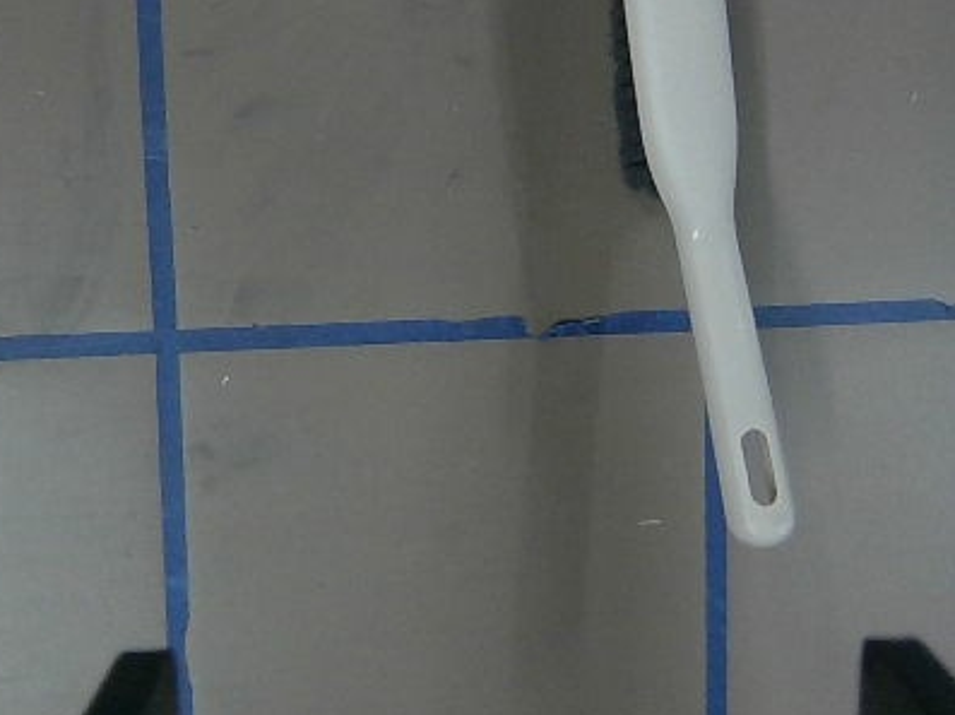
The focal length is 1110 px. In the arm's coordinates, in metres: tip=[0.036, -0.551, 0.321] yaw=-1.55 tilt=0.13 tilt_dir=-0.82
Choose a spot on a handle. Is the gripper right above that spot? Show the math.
Handle: pixel (744, 427)
Spot straight below the gripper: (390, 394)
Error right in the picture ≈ 0.128 m
Error up in the picture ≈ -0.006 m
Picture right, in the arm's axes = (cos(yaw), sin(yaw)) = (cos(-1.55), sin(-1.55)) = (0.021, -1.000)
Picture up, in the arm's axes = (-sin(yaw), cos(yaw)) = (1.000, 0.021)
Move = error right × picture right + error up × picture up = 0.128 × (0.021, -1.000) + (-0.006) × (1.000, 0.021) = (-0.003, -0.128) m
New position = tip + move = (0.036, -0.551) + (-0.003, -0.128) = (0.033, -0.679) m
Distance to move = √((-0.003)² + (-0.128)²) = 0.128 m
Lined up (within 0.02 m)? 0.128 ≥ 0.02, so no
